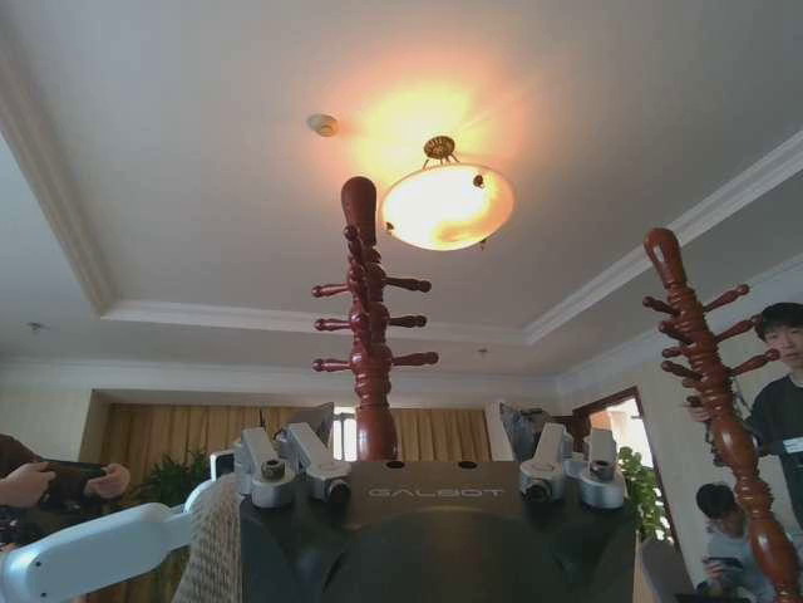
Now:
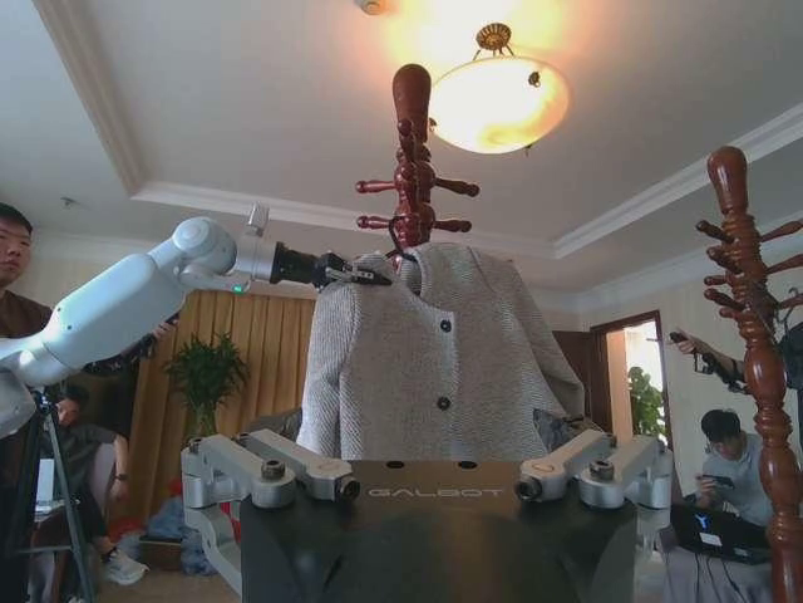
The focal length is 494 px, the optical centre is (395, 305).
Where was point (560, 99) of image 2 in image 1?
[505, 197]
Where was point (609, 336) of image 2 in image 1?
[592, 417]
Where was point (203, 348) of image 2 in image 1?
[176, 468]
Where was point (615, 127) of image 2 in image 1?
[563, 217]
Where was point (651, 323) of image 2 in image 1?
[632, 400]
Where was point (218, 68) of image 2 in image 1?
[185, 191]
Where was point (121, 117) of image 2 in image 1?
[91, 242]
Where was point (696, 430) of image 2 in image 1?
[694, 508]
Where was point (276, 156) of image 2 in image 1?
[245, 267]
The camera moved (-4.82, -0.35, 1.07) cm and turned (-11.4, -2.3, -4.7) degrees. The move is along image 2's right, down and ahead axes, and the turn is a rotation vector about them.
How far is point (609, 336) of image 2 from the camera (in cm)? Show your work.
Same point in image 1: (592, 417)
Lens distortion: small
Corrected for the turn = (592, 417) rotated by (11.4, 2.3, 4.7) degrees = (604, 334)
Disparity in x = 604 − 609 = -5 px, too small to triangulate
Depth ≈ 519.2 cm
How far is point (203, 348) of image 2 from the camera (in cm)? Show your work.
Same point in image 1: (176, 468)
Lens distortion: small
Corrected for the turn = (176, 468) rotated by (11.4, 2.3, 4.7) degrees = (200, 346)
Disparity in x = 200 − 203 = -3 px, too small to triangulate
Depth ≈ 444.7 cm
